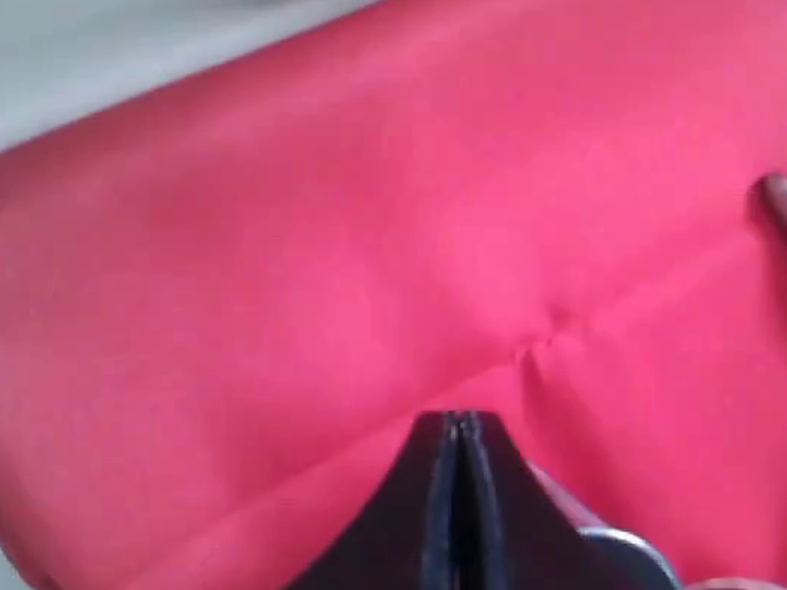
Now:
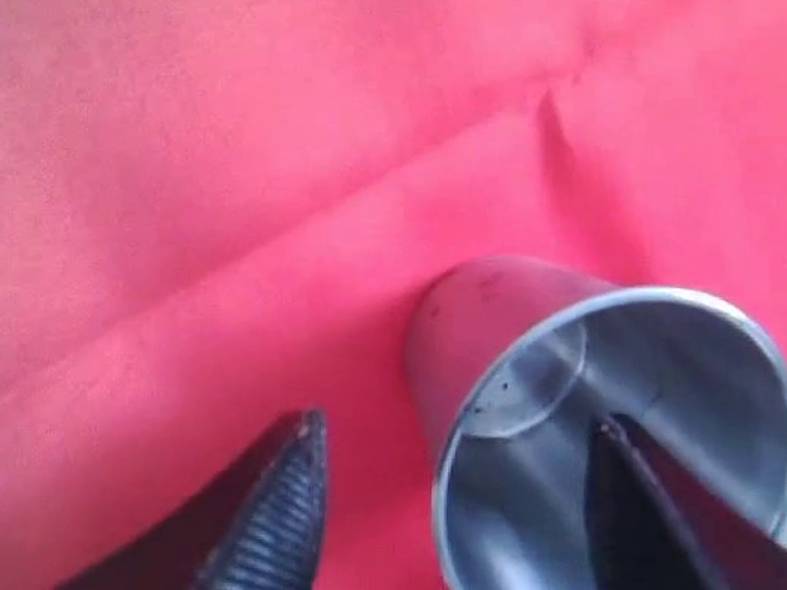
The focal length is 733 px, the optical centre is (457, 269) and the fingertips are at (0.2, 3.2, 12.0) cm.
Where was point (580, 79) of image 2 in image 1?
[551, 342]
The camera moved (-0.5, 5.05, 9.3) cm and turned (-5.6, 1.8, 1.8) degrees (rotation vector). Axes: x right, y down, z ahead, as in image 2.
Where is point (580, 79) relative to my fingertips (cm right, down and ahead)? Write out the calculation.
Same point in image 1: (551, 342)
Lens distortion: small
Without the rotation = (551, 342) rotated by (5.6, -1.8, -1.8) degrees = (528, 267)
Disparity in y = 267 - 79 = 188 px
Pixels from centre = 267 - 269 = -2 px
Depth = (focal length × move down - pixels from centre × move ahead) / disparity = (733 × 5.05 - (-2) × 9.3) / 188 = (3701.65 - (-18.6)) / 188 = 3720.25 / 188 = 19.8 cm
Right of the camera = (x - centre x) × depth / focal length = (580 - 457) × 19.8 / 733 = 3.3 cm
Down from the camera = (y - centre y) × depth / focal length = (79 - 269) × 19.8 / 733 = -5.1 cm
Offset = (right, down, depth) - fingertips = (3.3, -5.1, 19.8) - (0.2, 3.2, 12.0) = (3.1, -8.3, 7.8) cm
Between the fingers? no
